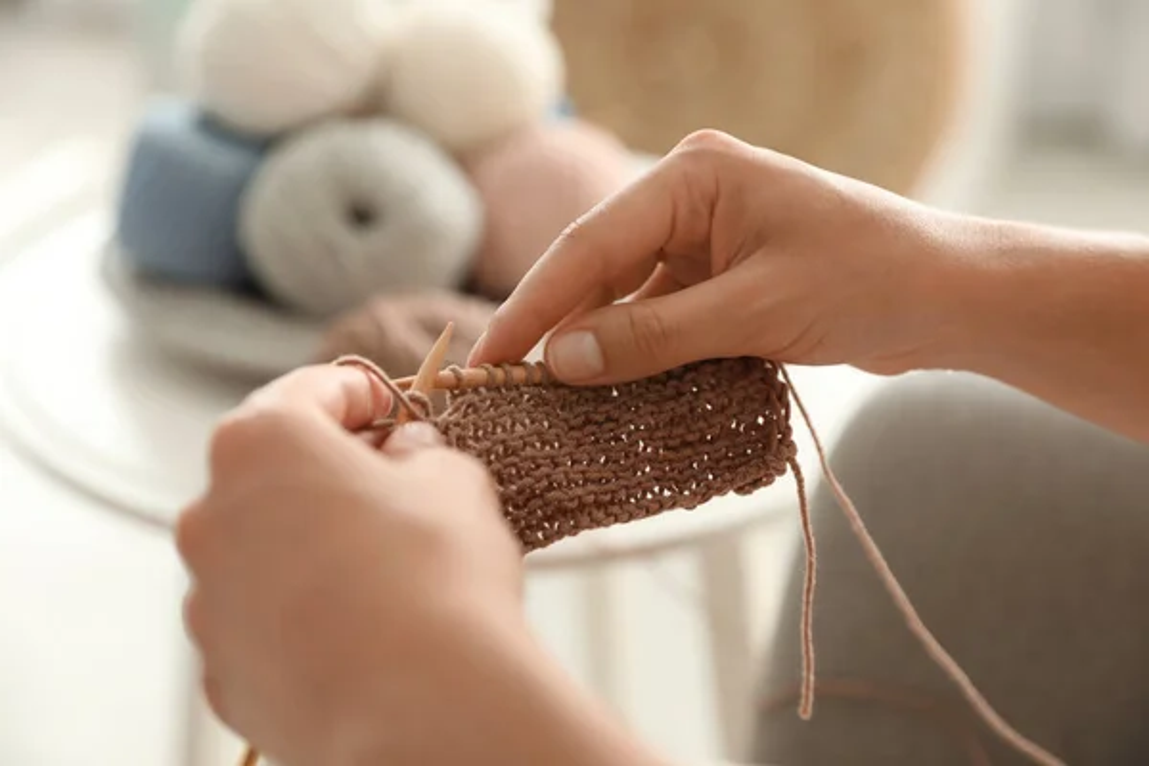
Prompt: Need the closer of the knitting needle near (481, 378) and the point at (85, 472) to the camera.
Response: The knitting needle near (481, 378)

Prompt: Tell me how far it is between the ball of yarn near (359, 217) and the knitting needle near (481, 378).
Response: 11.6 inches

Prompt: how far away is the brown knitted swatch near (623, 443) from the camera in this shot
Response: 25.7 inches

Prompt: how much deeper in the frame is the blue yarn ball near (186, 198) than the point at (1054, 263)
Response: 8.5 inches

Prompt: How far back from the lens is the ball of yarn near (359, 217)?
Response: 36.1 inches

